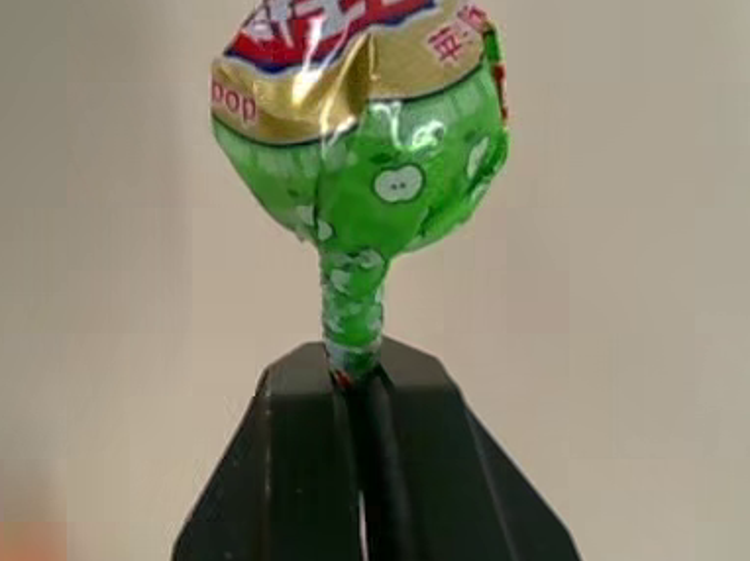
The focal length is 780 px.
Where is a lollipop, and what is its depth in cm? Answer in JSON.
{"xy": [360, 104], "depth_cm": 7.1}
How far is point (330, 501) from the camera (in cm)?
6.6
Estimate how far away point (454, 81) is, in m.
0.073
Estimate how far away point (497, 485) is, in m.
0.069
